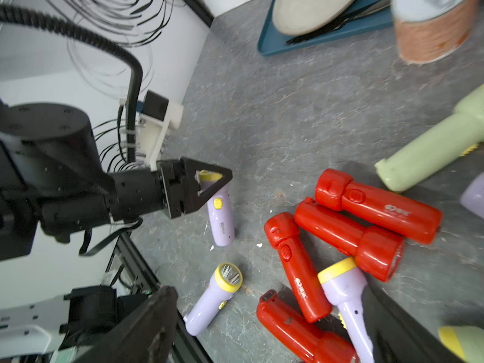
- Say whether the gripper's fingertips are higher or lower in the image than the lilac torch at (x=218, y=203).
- lower
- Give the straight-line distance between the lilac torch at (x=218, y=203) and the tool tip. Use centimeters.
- 24 centimeters
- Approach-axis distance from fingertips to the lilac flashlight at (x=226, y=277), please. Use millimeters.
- 152 millimeters
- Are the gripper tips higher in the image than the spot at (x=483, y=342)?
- yes
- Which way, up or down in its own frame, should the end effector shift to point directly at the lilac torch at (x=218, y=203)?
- down
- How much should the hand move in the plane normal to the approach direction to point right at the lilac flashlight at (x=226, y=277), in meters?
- left by 0.07 meters / down by 0.17 meters
